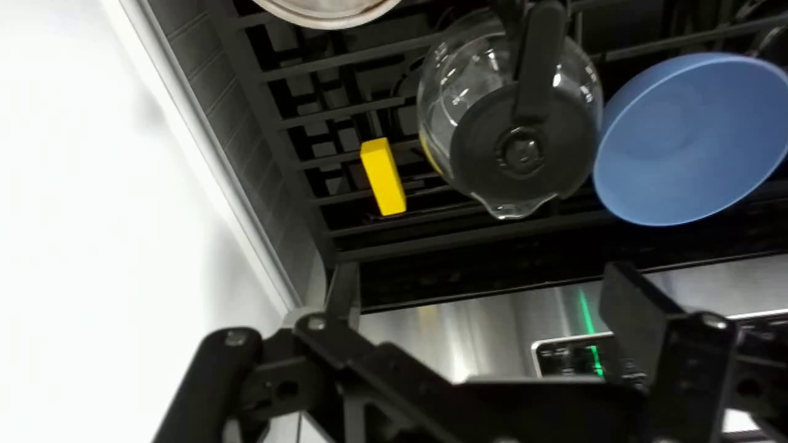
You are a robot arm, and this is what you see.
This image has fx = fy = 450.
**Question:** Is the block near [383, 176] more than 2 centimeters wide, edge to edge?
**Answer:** Yep.

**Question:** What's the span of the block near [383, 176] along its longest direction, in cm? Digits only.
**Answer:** 8.6

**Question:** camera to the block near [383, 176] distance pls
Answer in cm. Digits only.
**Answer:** 46.8

